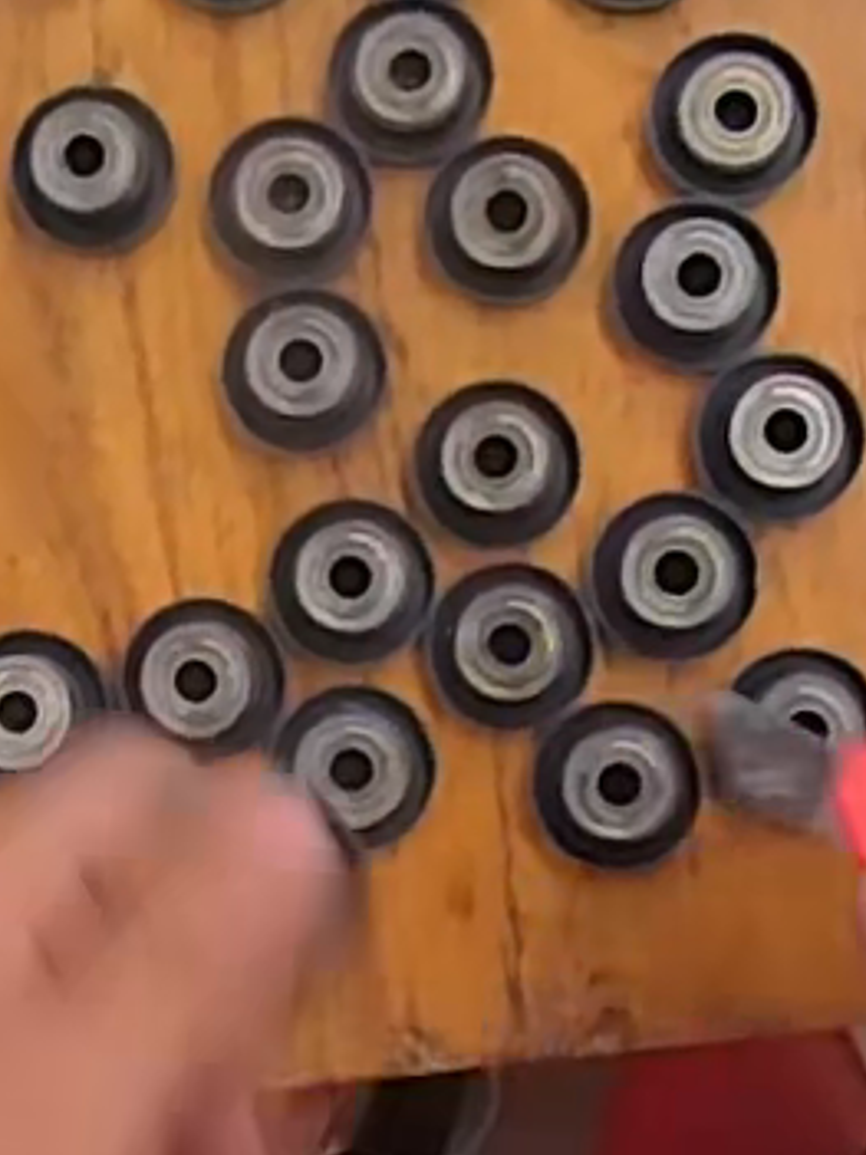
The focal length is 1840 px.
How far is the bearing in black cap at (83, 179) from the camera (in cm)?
36.9
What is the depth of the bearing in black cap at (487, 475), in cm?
36.3
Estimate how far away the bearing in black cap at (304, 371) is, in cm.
36.8
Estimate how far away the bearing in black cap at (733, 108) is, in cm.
36.5
